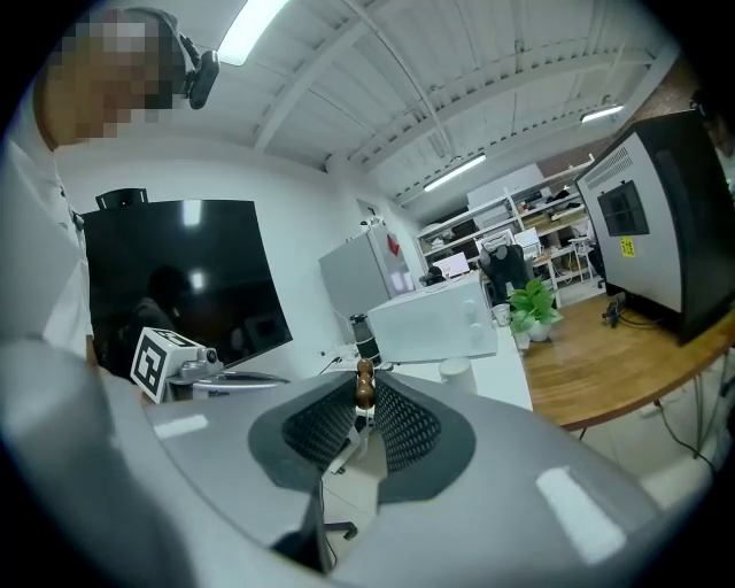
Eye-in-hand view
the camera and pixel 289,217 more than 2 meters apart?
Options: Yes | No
No
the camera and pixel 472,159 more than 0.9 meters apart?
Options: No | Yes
Yes
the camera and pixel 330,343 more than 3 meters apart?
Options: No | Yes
No
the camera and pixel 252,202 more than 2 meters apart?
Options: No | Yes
No
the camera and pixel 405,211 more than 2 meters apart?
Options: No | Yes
Yes
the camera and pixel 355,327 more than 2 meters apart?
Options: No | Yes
No
